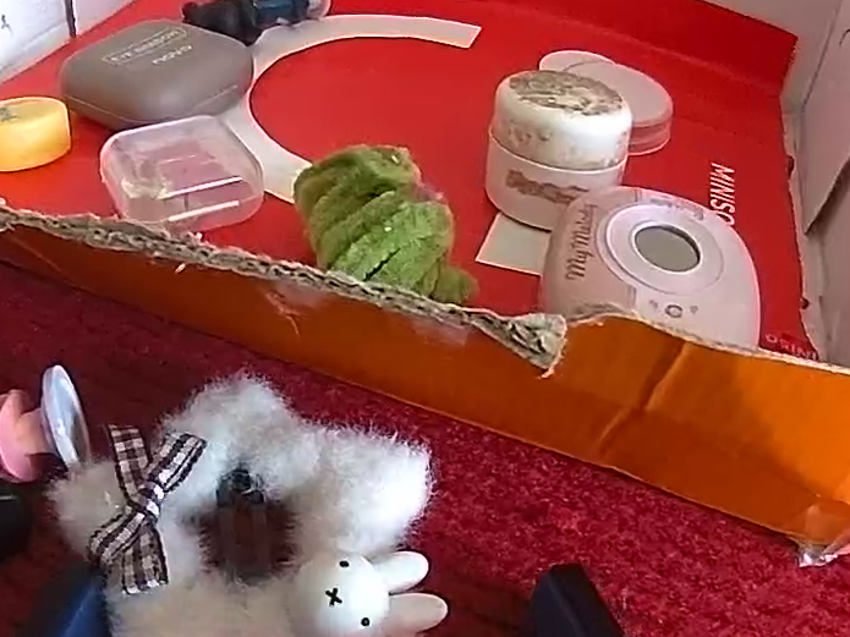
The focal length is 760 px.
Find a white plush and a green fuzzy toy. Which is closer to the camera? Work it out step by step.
White plush: at (204, 636), depth ≈ 10.3 cm
Green fuzzy toy: at (368, 210), depth ≈ 13.2 cm
Comparison: 10.3 < 13.2
Answer: white plush
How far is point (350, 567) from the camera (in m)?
0.10
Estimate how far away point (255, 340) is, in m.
0.14
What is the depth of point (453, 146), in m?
0.20
